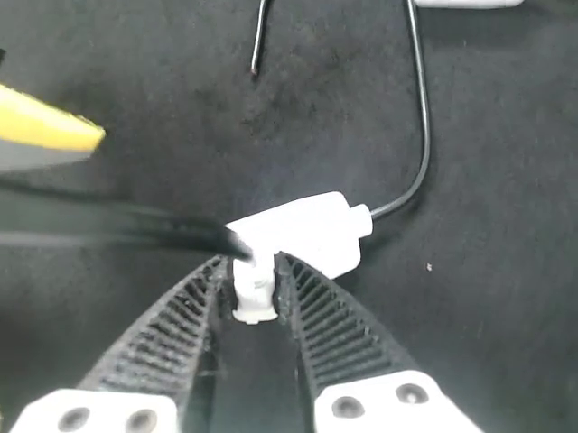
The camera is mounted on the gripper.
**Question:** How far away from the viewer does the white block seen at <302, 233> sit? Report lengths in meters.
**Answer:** 0.154m

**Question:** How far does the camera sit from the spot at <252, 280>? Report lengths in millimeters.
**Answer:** 121mm

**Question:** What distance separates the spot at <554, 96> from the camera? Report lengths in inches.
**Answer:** 7.0in

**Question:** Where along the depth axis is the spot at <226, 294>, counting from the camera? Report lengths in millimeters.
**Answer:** 119mm

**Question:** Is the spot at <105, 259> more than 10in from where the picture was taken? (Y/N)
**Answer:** N

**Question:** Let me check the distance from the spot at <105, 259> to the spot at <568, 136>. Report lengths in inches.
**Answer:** 8.1in

